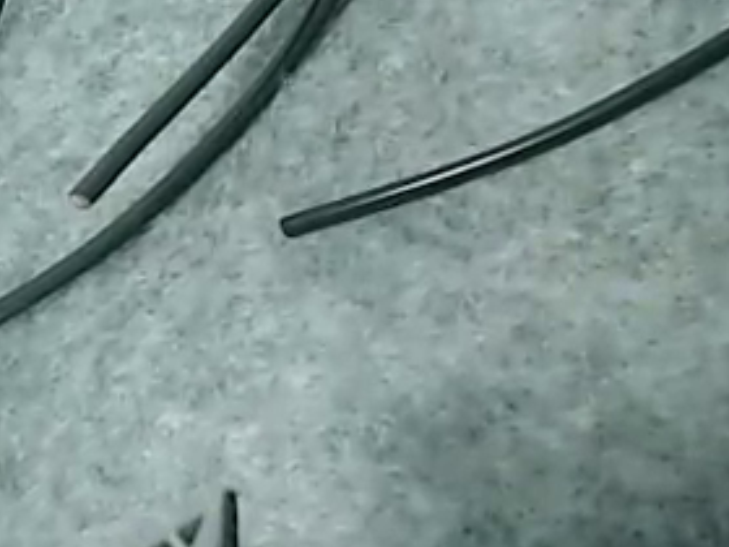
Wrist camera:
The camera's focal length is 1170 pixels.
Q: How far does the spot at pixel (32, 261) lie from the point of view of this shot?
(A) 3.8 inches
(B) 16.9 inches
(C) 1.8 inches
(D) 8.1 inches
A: (D) 8.1 inches
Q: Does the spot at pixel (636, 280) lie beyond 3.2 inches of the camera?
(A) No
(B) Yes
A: (B) Yes
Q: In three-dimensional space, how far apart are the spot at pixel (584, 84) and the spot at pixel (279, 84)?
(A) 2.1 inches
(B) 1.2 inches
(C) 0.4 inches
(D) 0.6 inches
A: (A) 2.1 inches
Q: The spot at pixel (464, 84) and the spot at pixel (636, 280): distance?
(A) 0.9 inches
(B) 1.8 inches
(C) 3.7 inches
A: (B) 1.8 inches
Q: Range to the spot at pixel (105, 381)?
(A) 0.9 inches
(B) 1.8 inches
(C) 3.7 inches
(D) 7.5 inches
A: (D) 7.5 inches
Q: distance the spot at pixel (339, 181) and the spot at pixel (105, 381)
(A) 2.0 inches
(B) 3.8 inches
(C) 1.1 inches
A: (A) 2.0 inches
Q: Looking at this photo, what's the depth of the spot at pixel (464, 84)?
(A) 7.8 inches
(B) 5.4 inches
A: (A) 7.8 inches
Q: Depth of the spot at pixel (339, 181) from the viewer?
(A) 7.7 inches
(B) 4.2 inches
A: (A) 7.7 inches
